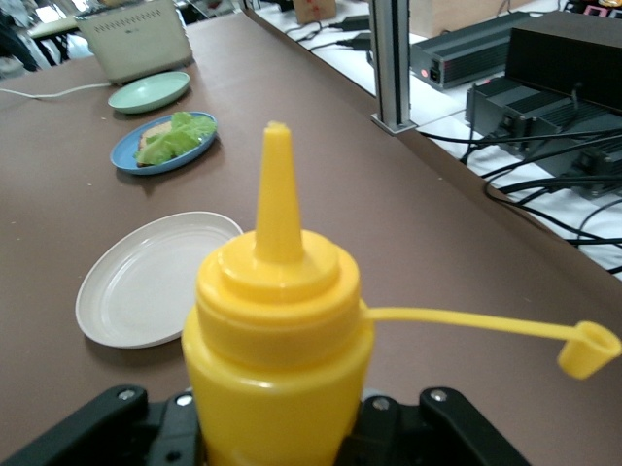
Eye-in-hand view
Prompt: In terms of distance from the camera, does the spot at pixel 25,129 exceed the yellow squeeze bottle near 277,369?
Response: Yes.

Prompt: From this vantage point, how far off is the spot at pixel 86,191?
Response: 65cm.

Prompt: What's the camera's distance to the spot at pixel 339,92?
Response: 75cm.

